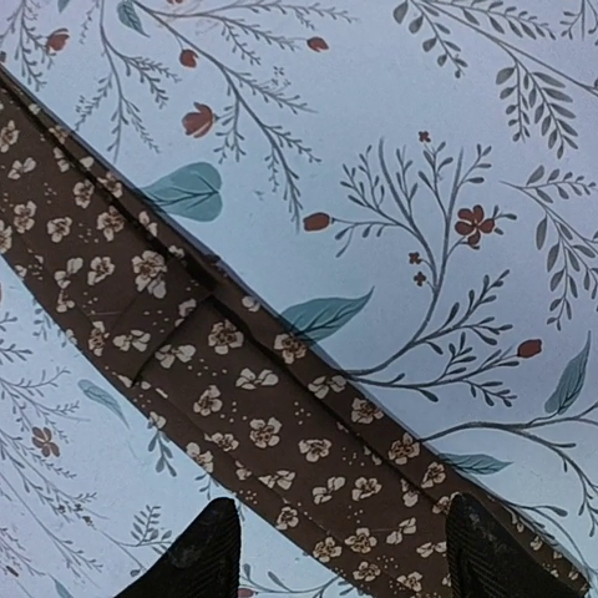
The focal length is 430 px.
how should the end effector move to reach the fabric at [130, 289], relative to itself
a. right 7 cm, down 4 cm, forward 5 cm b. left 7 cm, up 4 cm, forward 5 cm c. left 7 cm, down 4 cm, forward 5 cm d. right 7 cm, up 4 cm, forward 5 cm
b
